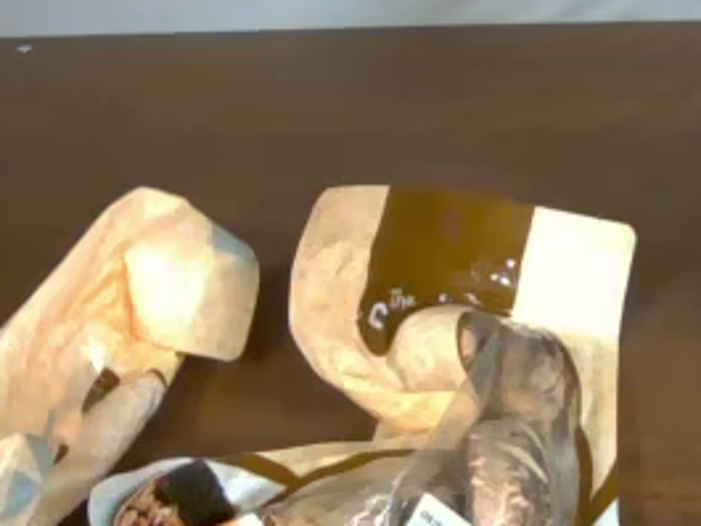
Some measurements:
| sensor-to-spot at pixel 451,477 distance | 235 mm. |
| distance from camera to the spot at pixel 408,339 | 297 mm. |
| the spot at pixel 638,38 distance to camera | 557 mm. |
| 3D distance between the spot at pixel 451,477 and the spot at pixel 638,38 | 418 mm. |
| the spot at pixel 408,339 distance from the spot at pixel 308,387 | 62 mm. |
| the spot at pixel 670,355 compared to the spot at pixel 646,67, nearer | The spot at pixel 670,355. |
